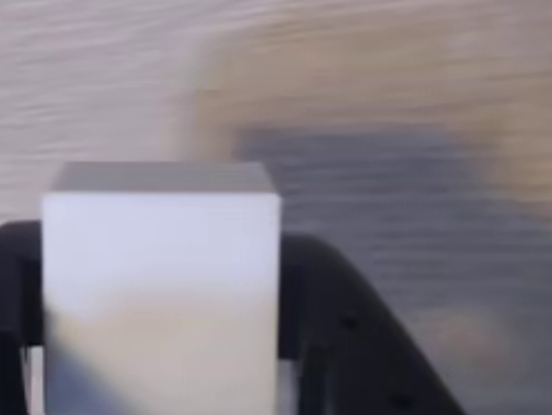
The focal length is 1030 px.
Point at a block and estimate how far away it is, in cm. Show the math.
Location: (162, 252)
Opposite edges: (43, 291), (277, 291)
Span in pixels = 277 - 43 = 234 px
Real span ~ 2.8 cm
Depth = focal length * real span / span in pixels = 1030 * 2.8 / 234 = 12.3 cm
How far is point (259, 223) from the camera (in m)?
0.122
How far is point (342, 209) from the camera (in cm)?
18.9
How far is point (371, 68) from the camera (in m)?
0.188
